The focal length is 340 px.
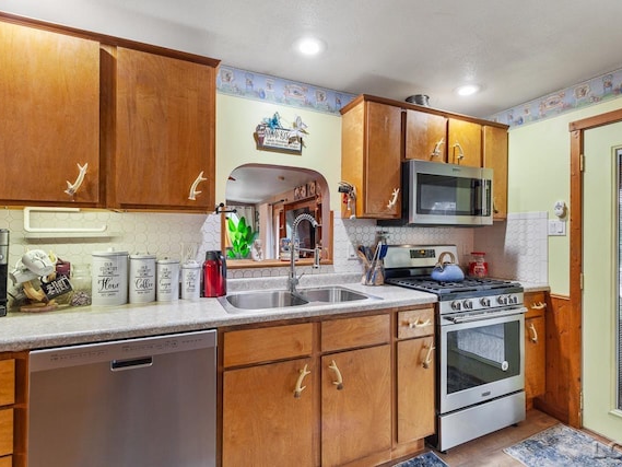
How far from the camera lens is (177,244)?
203 cm

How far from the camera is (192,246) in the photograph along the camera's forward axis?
6.77 feet

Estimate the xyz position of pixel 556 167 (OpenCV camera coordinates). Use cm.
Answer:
(175, -47, 240)

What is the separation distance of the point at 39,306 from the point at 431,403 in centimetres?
209

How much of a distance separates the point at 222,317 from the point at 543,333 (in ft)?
7.61

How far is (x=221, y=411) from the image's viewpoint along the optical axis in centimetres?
151

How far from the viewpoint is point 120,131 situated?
1.61 meters

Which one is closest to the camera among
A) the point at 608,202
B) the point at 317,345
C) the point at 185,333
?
the point at 185,333

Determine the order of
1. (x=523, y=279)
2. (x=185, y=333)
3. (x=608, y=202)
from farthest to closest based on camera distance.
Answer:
1. (x=523, y=279)
2. (x=608, y=202)
3. (x=185, y=333)

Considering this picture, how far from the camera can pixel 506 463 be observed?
190 centimetres

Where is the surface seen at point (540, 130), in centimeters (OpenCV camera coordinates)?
(171, -76, 251)

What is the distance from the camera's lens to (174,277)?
6.04ft

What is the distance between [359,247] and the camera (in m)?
2.48

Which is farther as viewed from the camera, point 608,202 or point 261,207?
point 261,207

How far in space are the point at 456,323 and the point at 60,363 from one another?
1.92m

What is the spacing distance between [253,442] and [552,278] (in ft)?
7.49

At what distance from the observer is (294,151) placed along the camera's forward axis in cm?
232

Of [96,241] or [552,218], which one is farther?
[552,218]

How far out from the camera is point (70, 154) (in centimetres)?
153

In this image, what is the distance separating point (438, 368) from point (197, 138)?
1.85m

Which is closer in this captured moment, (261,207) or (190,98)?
(190,98)

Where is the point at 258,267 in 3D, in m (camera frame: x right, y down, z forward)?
(-0.34, 0.22, 2.22)

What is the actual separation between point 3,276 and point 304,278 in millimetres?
1536
